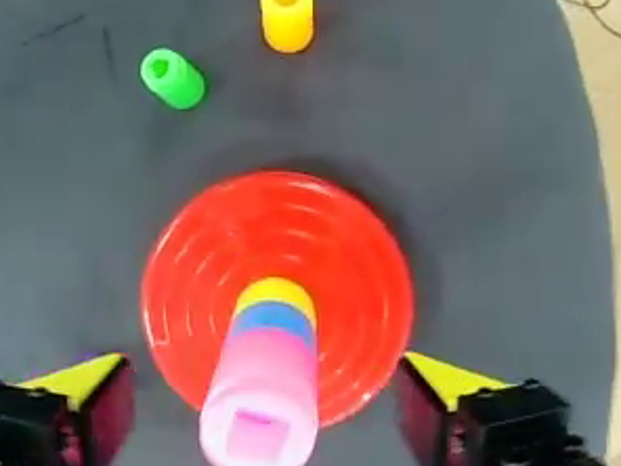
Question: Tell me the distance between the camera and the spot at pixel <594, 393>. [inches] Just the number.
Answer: 11.8

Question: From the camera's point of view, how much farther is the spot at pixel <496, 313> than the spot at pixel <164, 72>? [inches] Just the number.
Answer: 2.5

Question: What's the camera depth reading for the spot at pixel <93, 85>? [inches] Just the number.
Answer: 10.6

